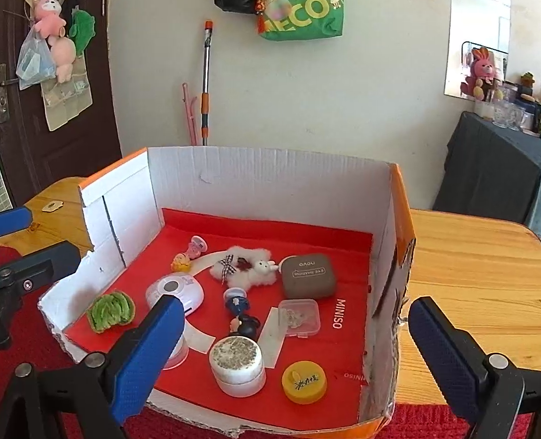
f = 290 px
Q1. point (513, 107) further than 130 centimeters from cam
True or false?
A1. false

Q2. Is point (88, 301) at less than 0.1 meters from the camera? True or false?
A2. false

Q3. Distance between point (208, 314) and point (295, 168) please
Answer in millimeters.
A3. Around 160 millimeters.

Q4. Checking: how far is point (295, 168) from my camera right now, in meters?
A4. 0.283 meters or so.

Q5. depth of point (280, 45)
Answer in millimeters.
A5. Depth: 1082 millimeters.

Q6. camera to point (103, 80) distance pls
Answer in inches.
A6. It's 52.5 inches away.

